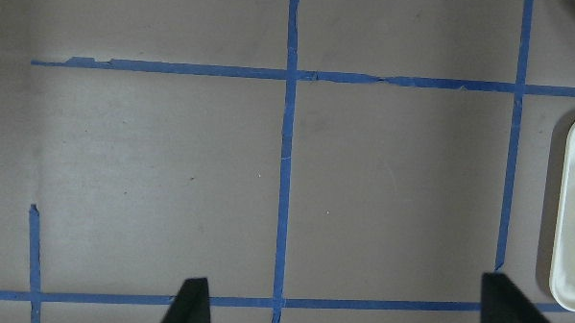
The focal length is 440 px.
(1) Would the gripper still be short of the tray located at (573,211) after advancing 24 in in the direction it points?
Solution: Nope.
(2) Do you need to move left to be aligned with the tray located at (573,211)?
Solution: Nope.
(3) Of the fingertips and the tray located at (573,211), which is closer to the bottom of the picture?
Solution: The fingertips.
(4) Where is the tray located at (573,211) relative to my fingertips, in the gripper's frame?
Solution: 10.8 in right, 2.6 in down, 12.4 in forward.
